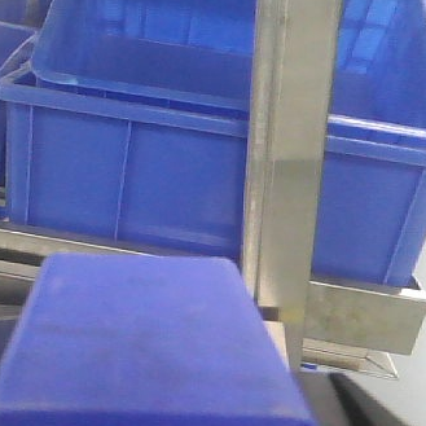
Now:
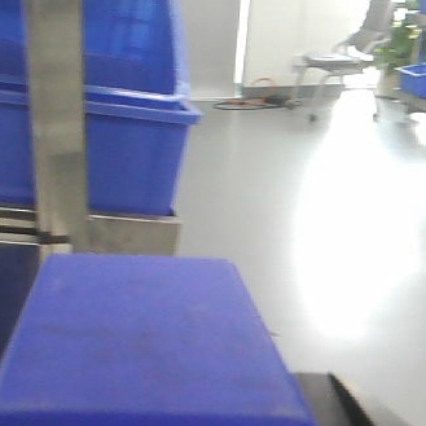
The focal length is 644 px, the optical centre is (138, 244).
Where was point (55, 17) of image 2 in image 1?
[303, 25]
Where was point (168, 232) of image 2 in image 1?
[410, 312]
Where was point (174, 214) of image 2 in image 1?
[416, 286]
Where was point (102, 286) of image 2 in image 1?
moved
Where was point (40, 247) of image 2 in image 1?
hidden
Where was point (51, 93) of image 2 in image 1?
[281, 127]
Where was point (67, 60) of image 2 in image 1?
[312, 83]
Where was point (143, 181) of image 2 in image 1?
[380, 241]
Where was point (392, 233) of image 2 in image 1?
out of view
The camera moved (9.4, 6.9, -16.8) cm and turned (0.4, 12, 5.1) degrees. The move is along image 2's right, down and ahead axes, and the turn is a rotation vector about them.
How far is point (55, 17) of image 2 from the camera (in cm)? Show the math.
Match in image 1: (303, 25)
Lens distortion: small
With the camera's turn undone = (303, 25) rotated by (-0.4, -12, -5.1) degrees = (146, 28)
Shift in x = 146 - 55 = 91 px
Pixels from centre = 146 - 138 = 8 px
Depth = (focal length * move right - pixels from centre * move ahead) / shift = (644 * 9.4 - 8 * (-16.8)) / 91 = (6053.6 - (-134.4)) / 91 = 6188 / 91 = 68.0 cm
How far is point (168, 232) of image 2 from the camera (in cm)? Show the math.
Match in image 1: (410, 312)
Lens distortion: small
With the camera's turn undone = (410, 312) rotated by (-0.4, -12, -5.1) degrees = (267, 295)
Shift in x = 267 - 168 = 99 px
Pixels from centre = 267 - 138 = 129 px
Depth = (focal length * move right - pixels from centre * move ahead) / shift = (644 * 9.4 - 129 * (-16.8)) / 99 = (6053.6 - (-2167.2)) / 99 = 8220.8 / 99 = 83.0 cm
